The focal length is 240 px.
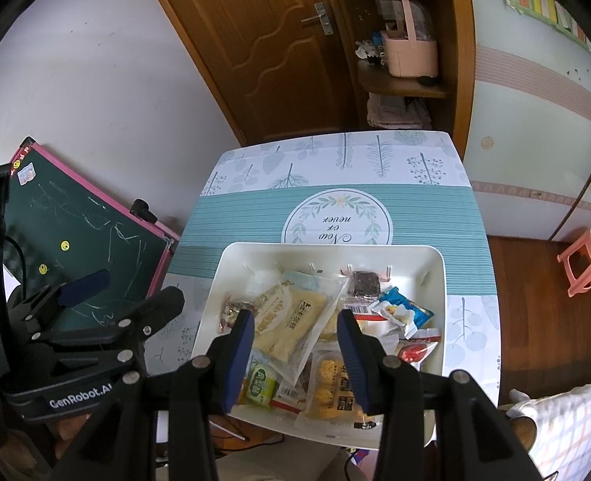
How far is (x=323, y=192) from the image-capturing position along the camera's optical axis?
490 millimetres

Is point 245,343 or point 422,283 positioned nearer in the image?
point 245,343

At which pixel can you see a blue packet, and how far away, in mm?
(407,309), 276 mm

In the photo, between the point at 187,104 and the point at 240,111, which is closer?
the point at 187,104

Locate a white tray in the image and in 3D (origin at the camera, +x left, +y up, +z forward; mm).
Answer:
(437, 265), at (-181, -30, 270)

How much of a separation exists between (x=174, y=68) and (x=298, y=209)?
1213mm

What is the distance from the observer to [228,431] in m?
0.790

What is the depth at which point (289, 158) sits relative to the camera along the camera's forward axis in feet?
1.934

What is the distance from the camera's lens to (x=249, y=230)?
1.621ft

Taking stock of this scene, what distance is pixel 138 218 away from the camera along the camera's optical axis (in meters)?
0.668

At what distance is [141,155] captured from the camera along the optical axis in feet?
2.991

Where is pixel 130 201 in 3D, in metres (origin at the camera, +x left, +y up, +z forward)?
(0.732, 0.183, 0.883)

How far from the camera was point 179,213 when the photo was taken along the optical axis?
118.8 cm

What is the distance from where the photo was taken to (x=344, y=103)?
123.3cm

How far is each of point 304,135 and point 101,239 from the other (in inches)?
52.35

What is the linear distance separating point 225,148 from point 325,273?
1400mm

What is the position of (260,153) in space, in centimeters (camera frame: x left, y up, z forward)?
(9.7, 24.3, 64.1)

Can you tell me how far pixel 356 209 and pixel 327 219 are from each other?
0.058 meters

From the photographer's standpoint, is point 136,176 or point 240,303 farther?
point 136,176
